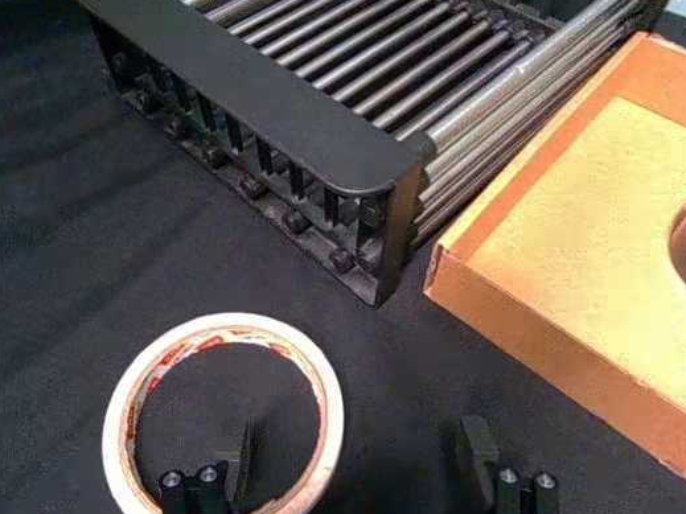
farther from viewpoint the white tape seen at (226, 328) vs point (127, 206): point (127, 206)
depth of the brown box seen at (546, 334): 20cm
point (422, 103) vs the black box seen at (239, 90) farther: point (422, 103)
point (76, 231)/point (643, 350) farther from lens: point (76, 231)
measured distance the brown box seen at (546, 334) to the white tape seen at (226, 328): 13cm
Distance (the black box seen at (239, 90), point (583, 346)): 16cm
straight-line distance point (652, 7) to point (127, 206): 30cm
